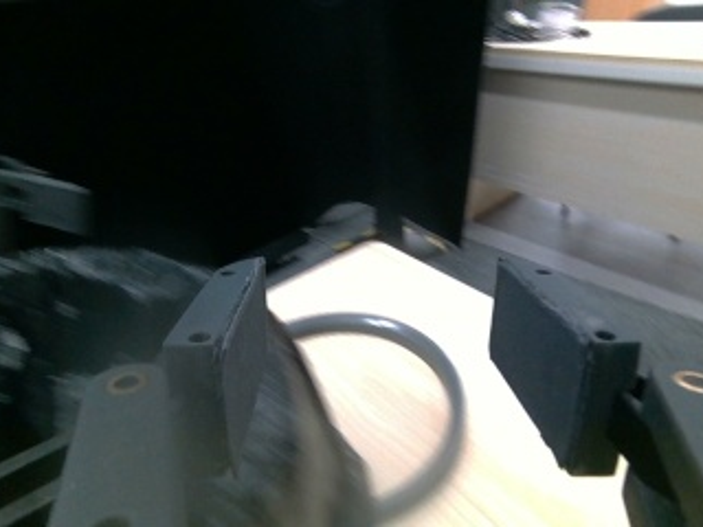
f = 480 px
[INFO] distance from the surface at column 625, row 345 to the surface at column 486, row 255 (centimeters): 190
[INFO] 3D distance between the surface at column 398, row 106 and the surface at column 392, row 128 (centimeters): 9
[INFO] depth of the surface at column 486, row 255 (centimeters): 190
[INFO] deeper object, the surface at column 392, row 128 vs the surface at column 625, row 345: surface at column 392, row 128
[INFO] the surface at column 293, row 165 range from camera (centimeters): 167
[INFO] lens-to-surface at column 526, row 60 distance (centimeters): 159
